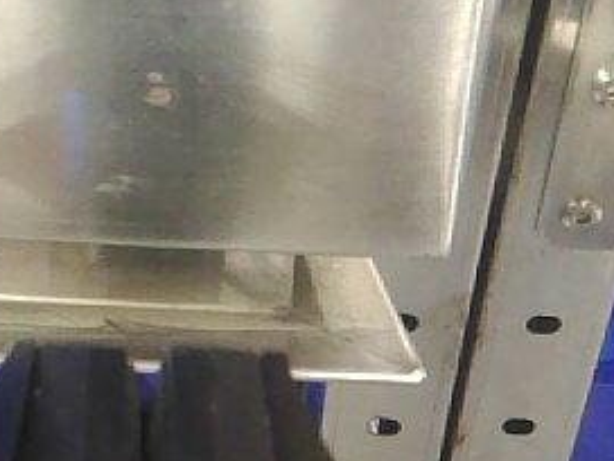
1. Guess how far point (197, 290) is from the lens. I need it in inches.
11.2 in.
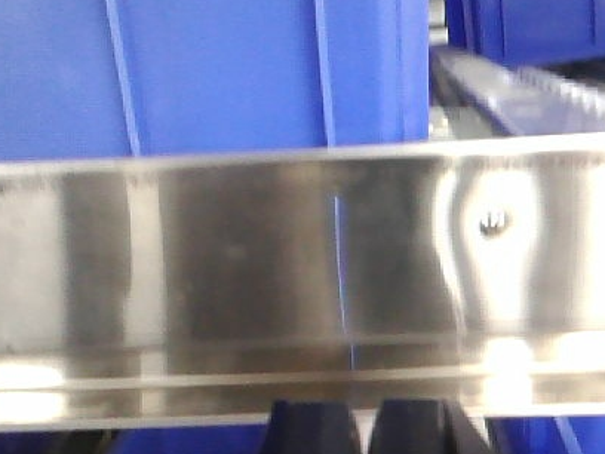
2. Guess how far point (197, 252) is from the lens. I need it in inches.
10.0 in.
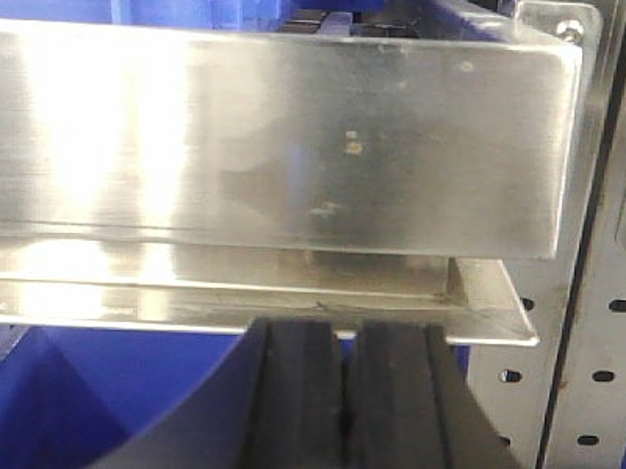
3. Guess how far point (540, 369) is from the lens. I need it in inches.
17.2 in.
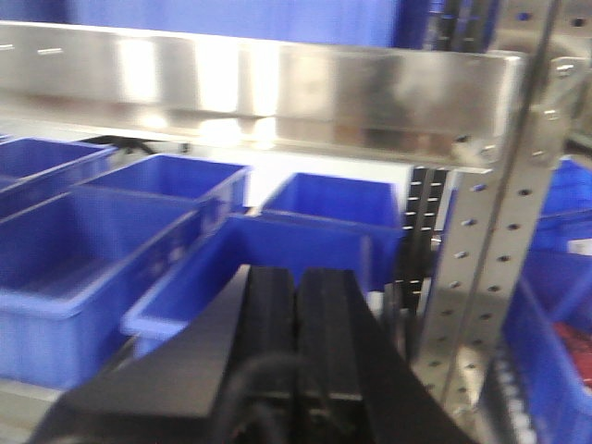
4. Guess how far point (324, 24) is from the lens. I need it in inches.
16.3 in.
